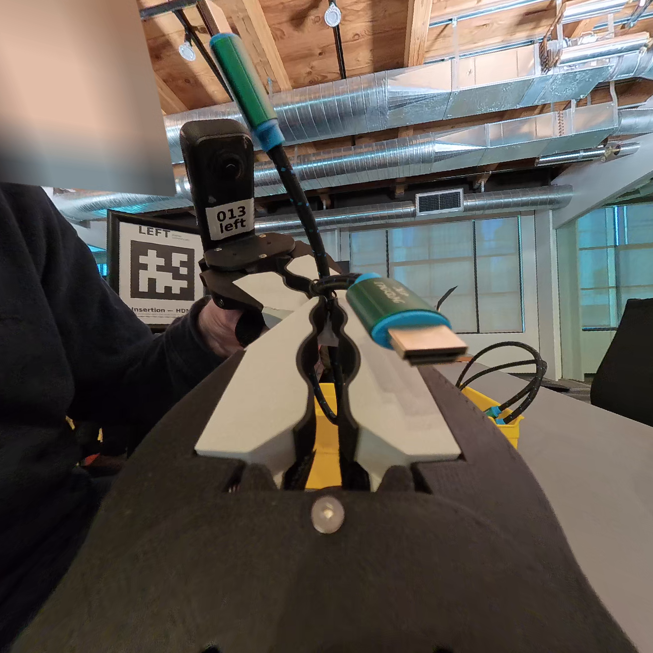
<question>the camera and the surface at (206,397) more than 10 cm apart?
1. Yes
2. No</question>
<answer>2. No</answer>
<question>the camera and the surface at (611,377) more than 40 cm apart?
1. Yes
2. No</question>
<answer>1. Yes</answer>
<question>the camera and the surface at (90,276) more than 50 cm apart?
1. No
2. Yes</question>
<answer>1. No</answer>
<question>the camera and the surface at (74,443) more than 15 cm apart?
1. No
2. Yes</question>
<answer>2. Yes</answer>
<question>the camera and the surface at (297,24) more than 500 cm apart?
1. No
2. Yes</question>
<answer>1. No</answer>
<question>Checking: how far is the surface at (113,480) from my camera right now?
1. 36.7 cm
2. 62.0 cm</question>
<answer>1. 36.7 cm</answer>
